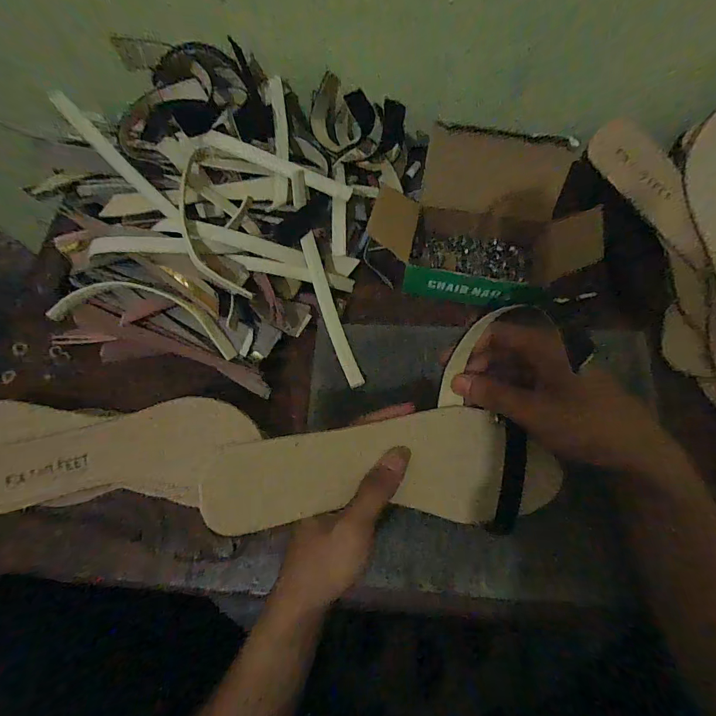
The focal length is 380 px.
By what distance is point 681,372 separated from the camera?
338mm

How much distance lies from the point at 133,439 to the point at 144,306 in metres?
0.12

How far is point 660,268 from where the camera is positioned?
0.35 meters

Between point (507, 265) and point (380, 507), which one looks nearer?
point (380, 507)

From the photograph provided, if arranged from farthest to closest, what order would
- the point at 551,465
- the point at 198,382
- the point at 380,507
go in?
the point at 198,382 > the point at 551,465 > the point at 380,507

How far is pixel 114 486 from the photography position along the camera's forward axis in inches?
12.80

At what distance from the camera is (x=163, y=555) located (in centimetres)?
32.0

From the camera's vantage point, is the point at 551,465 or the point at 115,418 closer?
the point at 551,465

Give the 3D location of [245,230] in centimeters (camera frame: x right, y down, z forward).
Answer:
(-9.8, -11.1, 33.5)

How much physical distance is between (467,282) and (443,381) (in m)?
0.11

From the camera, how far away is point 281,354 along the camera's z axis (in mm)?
340

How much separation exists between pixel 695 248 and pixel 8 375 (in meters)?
0.64

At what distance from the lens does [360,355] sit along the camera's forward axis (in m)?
0.34

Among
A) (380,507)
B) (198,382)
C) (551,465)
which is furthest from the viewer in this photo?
(198,382)

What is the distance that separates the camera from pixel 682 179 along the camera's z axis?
13.93 inches

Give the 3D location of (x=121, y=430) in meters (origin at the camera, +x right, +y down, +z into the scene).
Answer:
(-0.209, 0.064, 0.339)

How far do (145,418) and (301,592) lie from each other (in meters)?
0.21

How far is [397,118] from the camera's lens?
0.32 meters

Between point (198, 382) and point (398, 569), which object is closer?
point (398, 569)

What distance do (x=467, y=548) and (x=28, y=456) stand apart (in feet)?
1.16

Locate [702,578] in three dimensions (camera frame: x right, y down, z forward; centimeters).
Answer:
(22.4, 14.3, 24.9)

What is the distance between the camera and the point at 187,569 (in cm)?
31.4

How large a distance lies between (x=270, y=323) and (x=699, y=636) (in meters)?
0.37
